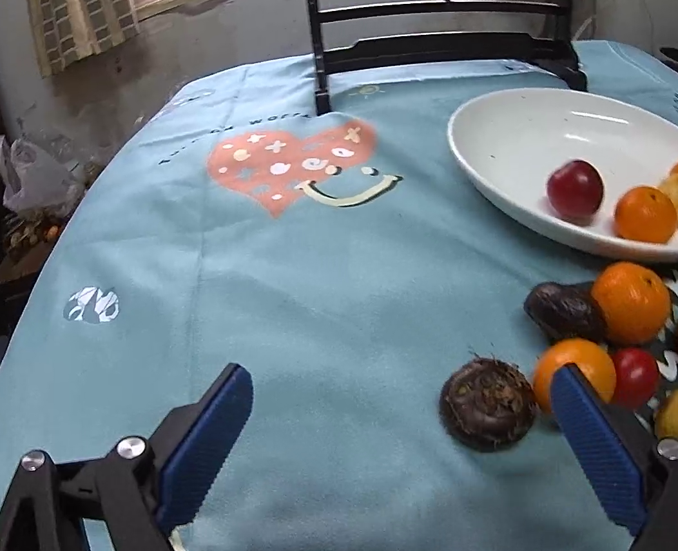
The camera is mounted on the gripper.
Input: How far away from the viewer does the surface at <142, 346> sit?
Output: About 21.6 cm
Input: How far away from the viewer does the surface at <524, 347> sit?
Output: About 18.2 cm
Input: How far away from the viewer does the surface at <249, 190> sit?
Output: About 30.6 cm
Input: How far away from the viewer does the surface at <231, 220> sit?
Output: About 28.6 cm
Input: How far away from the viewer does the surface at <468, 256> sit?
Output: About 23.0 cm
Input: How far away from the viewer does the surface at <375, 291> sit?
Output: About 22.2 cm
